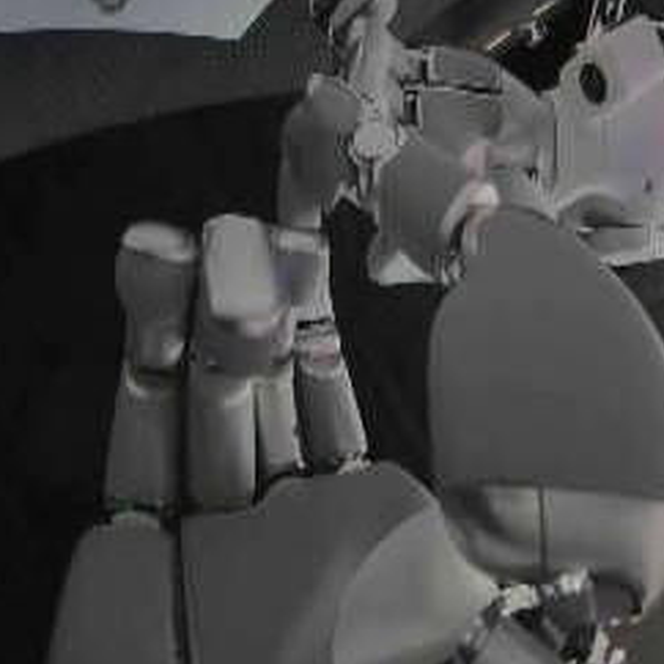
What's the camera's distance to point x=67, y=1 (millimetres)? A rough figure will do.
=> Approx. 132mm.
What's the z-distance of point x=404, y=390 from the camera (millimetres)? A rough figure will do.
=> Approx. 1222mm.
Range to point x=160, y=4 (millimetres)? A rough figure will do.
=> Approx. 183mm.
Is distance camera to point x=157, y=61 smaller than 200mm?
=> No.
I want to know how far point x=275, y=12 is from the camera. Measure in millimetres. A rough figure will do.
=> Approx. 280mm.
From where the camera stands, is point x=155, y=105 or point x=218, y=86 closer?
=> Point x=155, y=105.
